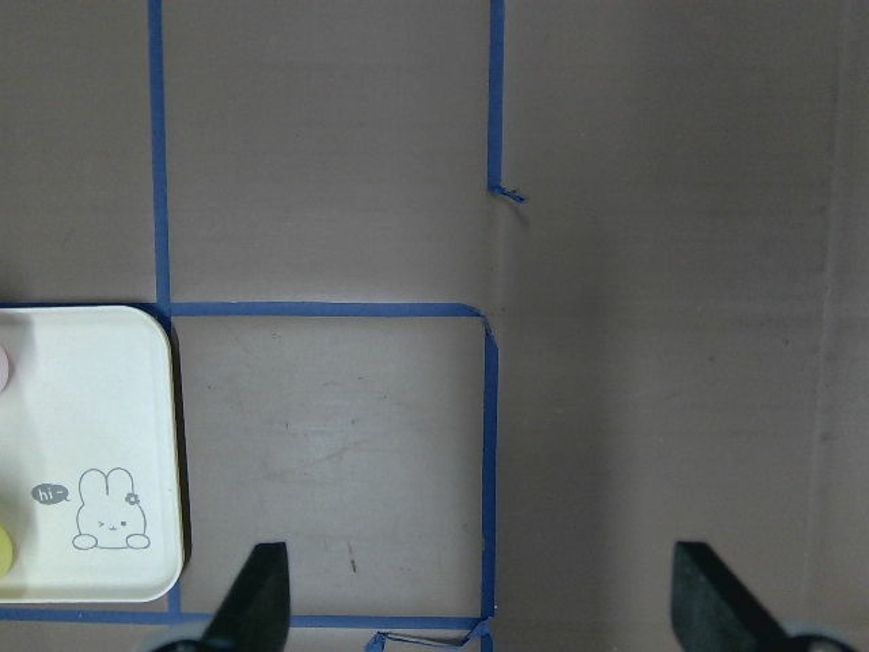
(1) Lateral offset direction of the cream bear tray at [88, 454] relative to the TCP: left or right?
Solution: Left
(2) Tell me the along-axis distance from the gripper's tips to the cream bear tray. [mm]
Solution: 306 millimetres
